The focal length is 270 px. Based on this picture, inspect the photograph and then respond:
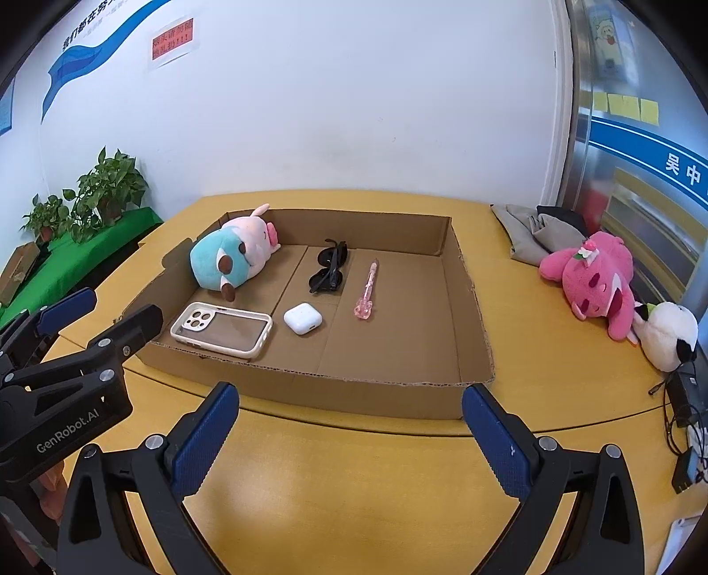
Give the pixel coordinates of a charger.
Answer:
(684, 472)

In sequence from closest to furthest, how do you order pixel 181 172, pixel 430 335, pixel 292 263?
1. pixel 430 335
2. pixel 292 263
3. pixel 181 172

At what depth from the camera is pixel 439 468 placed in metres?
0.225

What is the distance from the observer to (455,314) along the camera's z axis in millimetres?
364

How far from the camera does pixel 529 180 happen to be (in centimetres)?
72.4

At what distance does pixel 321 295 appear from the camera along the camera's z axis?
1.379ft

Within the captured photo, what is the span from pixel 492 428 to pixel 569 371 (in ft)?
1.159

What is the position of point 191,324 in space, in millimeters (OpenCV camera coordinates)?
(-239, 31, 357)

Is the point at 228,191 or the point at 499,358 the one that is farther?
the point at 228,191

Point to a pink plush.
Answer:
[597,278]

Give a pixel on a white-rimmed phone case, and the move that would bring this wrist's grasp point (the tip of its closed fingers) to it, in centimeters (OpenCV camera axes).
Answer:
(221, 329), offset (-18.7, 0.0, 22.8)

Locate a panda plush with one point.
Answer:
[668,331]

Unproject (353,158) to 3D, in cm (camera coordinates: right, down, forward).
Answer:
(0.8, -47.1, 78.9)

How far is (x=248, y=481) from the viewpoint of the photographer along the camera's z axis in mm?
213

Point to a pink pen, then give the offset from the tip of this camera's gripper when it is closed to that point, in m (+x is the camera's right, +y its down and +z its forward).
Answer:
(367,292), offset (0.024, -0.055, 0.287)

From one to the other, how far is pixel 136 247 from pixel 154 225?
14.2 centimetres

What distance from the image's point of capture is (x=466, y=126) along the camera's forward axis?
0.659 metres

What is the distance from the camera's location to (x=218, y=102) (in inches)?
26.44

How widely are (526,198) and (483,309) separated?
668 mm

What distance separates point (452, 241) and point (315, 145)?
613mm

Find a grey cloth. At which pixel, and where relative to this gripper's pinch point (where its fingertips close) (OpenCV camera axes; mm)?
(530, 234), offset (453, -212, 433)

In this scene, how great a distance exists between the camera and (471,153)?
28.21 inches

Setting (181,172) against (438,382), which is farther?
(181,172)
